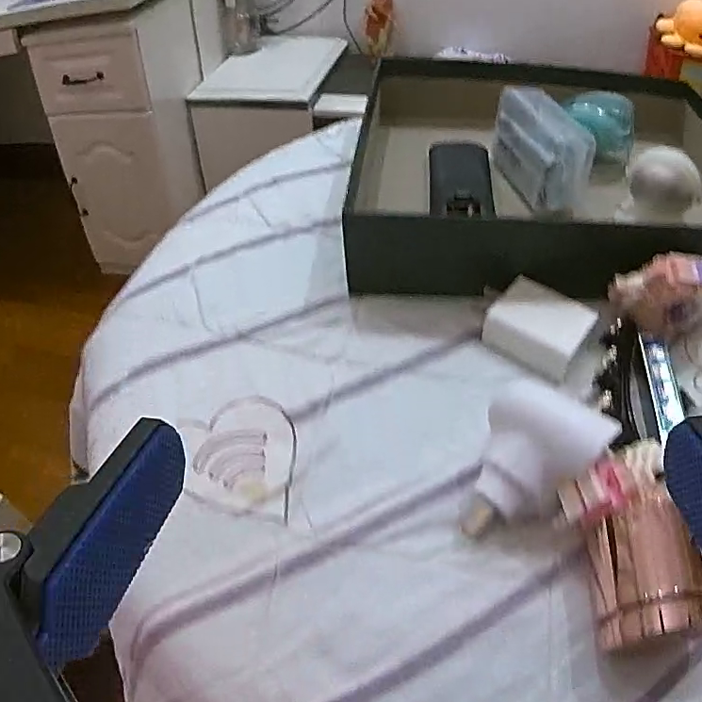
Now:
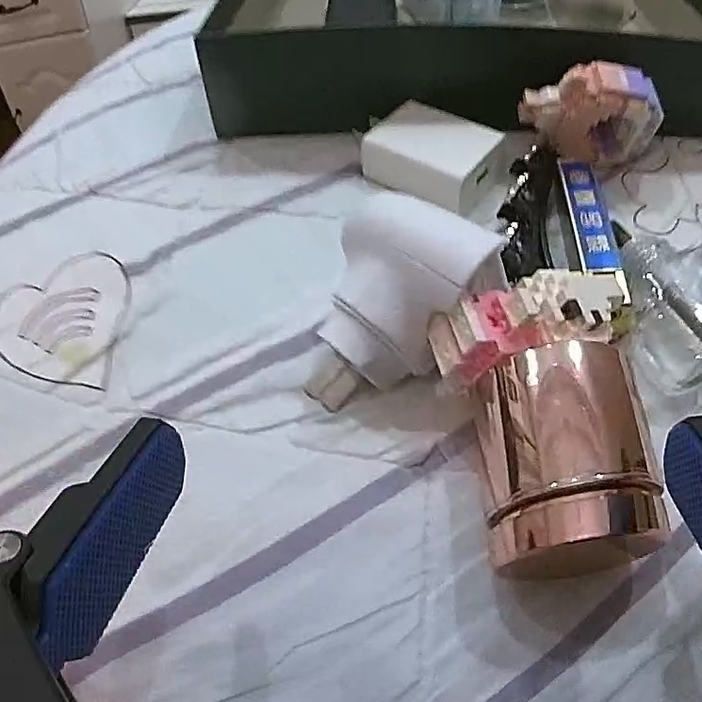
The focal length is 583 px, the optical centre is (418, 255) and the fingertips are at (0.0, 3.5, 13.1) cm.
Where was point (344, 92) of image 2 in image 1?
[466, 267]
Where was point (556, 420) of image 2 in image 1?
[647, 551]
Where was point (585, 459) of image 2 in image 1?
[667, 578]
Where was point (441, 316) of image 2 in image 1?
[571, 480]
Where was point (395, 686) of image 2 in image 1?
out of view
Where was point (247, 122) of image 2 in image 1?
[378, 284]
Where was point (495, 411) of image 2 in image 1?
[605, 545]
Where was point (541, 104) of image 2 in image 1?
[628, 288]
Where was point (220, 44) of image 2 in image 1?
[365, 221]
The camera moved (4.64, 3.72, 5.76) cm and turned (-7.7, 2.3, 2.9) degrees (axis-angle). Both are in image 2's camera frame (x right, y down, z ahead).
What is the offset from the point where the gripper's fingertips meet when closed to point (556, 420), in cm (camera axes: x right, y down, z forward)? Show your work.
In image 1: (647, 551)
Lens distortion: too large to triangulate
Estimated depth ≈ 13.0 cm
Right of the camera ≈ 3.2 cm
Down from the camera ≈ 3.9 cm
From the fingertips = (right, down, depth) - fingertips = (3.2, 3.9, 13.0) - (0.0, 3.5, 13.1) = (3.2, 0.4, -0.1) cm
Between the fingers? maybe
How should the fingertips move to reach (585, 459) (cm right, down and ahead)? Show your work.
In image 1: (667, 578)
Lens distortion: too large to triangulate
Estimated depth ≈ 12.2 cm
Right of the camera ≈ 3.8 cm
Down from the camera ≈ 4.6 cm
From the fingertips = (right, down, depth) - fingertips = (3.8, 4.6, 12.2) - (0.0, 3.5, 13.1) = (3.8, 1.1, -0.9) cm
Between the fingers? maybe
